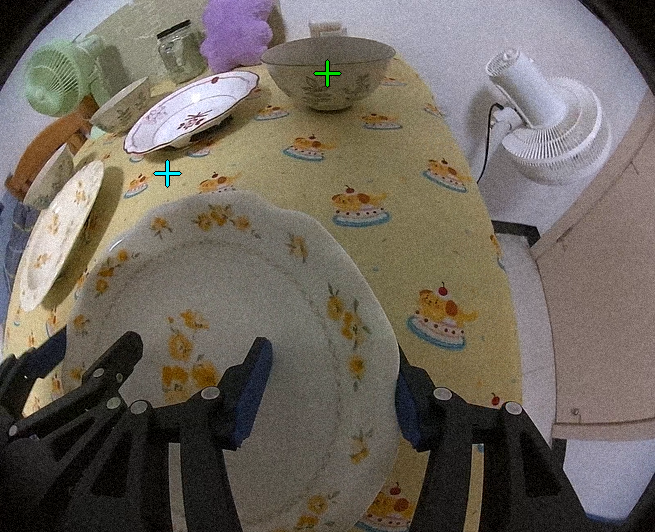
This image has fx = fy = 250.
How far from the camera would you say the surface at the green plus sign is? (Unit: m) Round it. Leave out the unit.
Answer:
0.14
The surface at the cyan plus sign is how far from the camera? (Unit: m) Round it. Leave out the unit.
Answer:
0.20
